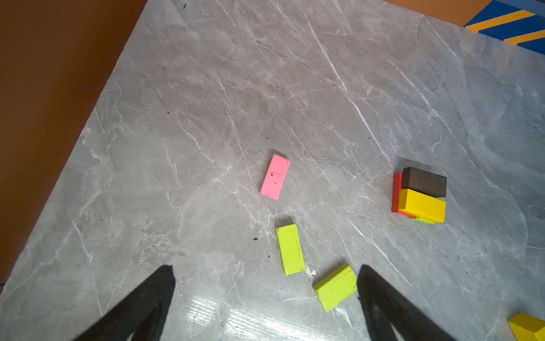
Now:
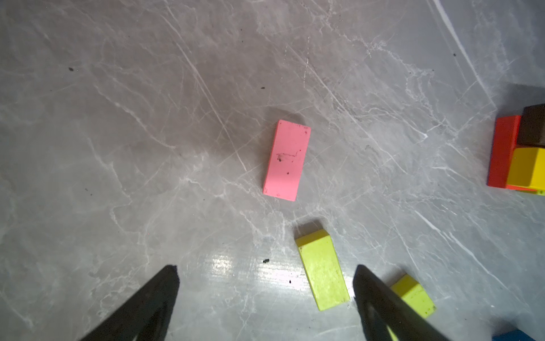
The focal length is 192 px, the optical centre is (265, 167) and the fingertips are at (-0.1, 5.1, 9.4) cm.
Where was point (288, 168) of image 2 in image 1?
[275, 180]
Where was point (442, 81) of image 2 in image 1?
[363, 150]
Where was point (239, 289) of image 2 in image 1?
[235, 256]
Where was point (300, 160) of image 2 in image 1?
[283, 177]
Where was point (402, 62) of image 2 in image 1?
[341, 137]
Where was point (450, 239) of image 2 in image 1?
[371, 243]
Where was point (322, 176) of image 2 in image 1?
[295, 191]
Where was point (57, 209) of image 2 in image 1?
[135, 185]
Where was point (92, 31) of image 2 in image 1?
[184, 97]
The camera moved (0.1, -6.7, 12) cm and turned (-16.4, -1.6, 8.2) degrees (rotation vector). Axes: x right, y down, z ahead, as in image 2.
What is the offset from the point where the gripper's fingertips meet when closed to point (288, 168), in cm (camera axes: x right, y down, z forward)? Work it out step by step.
Match in image 1: (275, 180)
Lens distortion: small
Corrected for the turn = (275, 180) rotated by (16.4, 1.6, -8.2) degrees = (278, 122)
Disparity in y = 122 - 168 = -46 px
Pixels from centre = 122 - 167 = -45 px
Depth = (focal length × move down - pixels from centre × move ahead) / disparity = (192 × (-6.7) - (-45) × 12) / (-46) = (-1286.4 - (-540)) / (-46) = -746.4 / (-46) = 16.2 cm
Right of the camera = (x - centre x) × depth / focal length = (288 - 265) × 16.2 / 192 = 1.9 cm
Down from the camera = (y - centre y) × depth / focal length = (168 - 167) × 16.2 / 192 = 0.1 cm
From the fingertips = (right, down, depth) - fingertips = (1.9, 0.1, 16.2) - (-0.1, 5.1, 9.4) = (2.0, -5.0, 6.8) cm
Between the fingers? no
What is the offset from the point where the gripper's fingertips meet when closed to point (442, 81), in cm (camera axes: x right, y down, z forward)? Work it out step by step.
Match in image 1: (363, 150)
Lens distortion: small
Corrected for the turn = (363, 150) rotated by (16.4, 1.6, -8.2) degrees = (370, 75)
Disparity in x = 370 - 442 = -72 px
Pixels from centre = 370 - 265 = 105 px
Depth = (focal length × move right - pixels from centre × move ahead) / disparity = (192 × 0.1 - 105 × 12) / (-72) = (19.2 - 1260) / (-72) = -1240.8 / (-72) = 17.2 cm
Right of the camera ≈ 15.9 cm
Down from the camera ≈ -7.2 cm
From the fingertips = (right, down, depth) - fingertips = (15.9, -7.2, 17.2) - (-0.1, 5.1, 9.4) = (16.0, -12.3, 7.8) cm
Between the fingers? no
